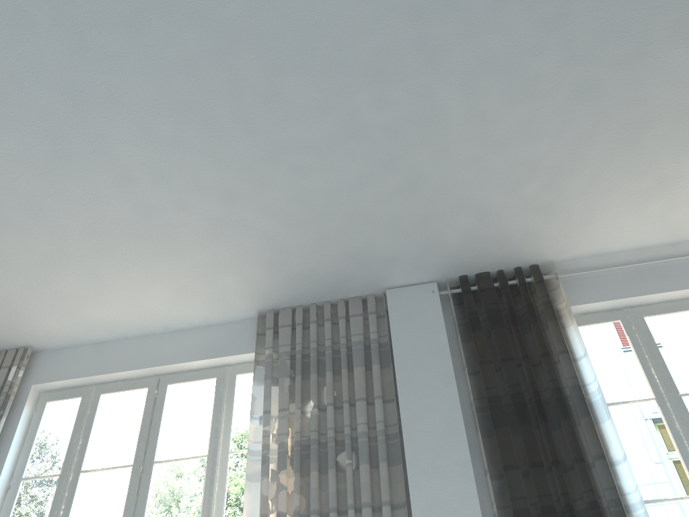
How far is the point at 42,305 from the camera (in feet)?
14.3

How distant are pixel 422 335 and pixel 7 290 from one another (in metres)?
2.93

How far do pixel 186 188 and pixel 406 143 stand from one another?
1344 mm

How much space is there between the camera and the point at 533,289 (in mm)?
4258

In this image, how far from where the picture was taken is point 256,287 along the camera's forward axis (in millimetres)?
4321

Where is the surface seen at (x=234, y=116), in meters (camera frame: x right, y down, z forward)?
(-0.60, -0.81, 3.25)

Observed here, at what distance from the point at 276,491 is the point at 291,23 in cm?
264

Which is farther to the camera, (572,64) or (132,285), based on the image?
(132,285)

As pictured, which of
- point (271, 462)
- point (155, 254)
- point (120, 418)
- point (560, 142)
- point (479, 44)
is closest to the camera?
point (479, 44)

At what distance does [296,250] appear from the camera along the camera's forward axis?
4.05 m

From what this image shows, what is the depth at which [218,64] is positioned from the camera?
3.02m

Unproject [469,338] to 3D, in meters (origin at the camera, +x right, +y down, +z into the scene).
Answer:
(0.86, 0.50, 4.09)

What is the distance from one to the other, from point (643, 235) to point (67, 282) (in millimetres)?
4008

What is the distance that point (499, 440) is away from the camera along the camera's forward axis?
347 centimetres

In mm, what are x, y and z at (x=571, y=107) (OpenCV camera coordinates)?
(1256, -877, 3299)

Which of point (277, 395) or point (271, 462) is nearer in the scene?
point (271, 462)

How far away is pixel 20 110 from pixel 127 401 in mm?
2231

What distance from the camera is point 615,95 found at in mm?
3255

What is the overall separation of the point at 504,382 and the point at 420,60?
204cm

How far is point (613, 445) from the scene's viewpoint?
135 inches

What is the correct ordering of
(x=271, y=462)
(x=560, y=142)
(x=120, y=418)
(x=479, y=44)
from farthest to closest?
(x=120, y=418), (x=271, y=462), (x=560, y=142), (x=479, y=44)

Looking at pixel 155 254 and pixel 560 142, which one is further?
pixel 155 254

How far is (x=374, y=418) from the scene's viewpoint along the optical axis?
3.82 metres
